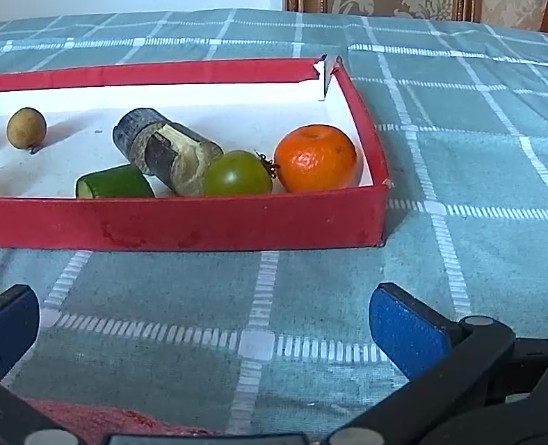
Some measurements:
The actual distance between the surface at (368, 101) and the surface at (400, 206) is close to 15.6 centimeters.
The actual distance between the surface at (242, 172) and the surface at (47, 277) is close to 10.7 centimeters.
The actual distance between the surface at (361, 348) and the surface at (431, 187) is close to 13.6 centimeters.
